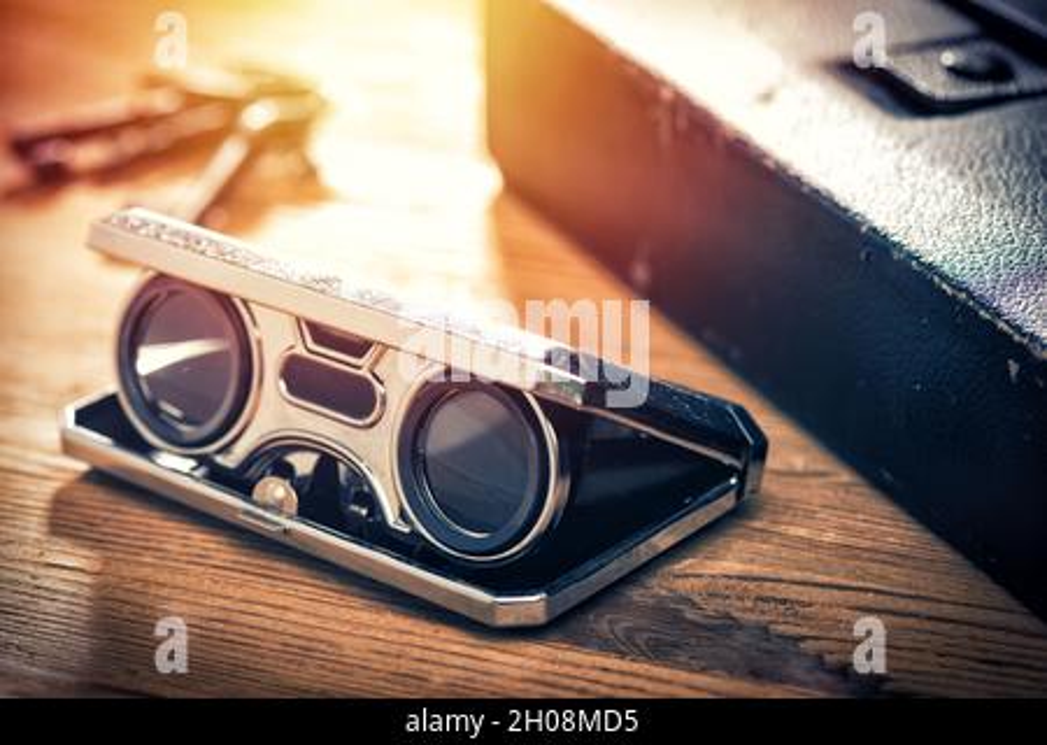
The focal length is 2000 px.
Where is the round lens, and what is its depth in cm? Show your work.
Position in the image: (184, 362)
Opposite edges: (168, 280), (196, 443)
Apparent span = sqrt((196 - 168)^2 + (443 - 280)^2) = 165 px
Actual span: about 2.8 cm
Depth = focal length * actual span / apparent span = 2000 * 2.8 / 165 = 33.9 cm
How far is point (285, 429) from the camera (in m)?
0.332
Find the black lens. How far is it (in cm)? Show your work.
Position in the image: (475, 466)
Opposite edges: (459, 387), (492, 555)
Apparent span = sqrt((492 - 459)^2 + (555 - 387)^2) = 171 px
Actual span: about 2.7 cm
Depth = focal length * actual span / apparent span = 2000 * 2.7 / 171 = 31.6 cm
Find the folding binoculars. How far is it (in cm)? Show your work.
Position in the image: (399, 427)
Opposite edges: (119, 350), (727, 511)
Apparent span = sqrt((727 - 119)^2 + (511 - 350)^2) = 629 px
Actual span: about 10.2 cm
Depth = focal length * actual span / apparent span = 2000 * 10.2 / 629 = 32.4 cm
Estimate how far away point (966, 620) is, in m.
0.323
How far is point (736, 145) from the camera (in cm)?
37.0
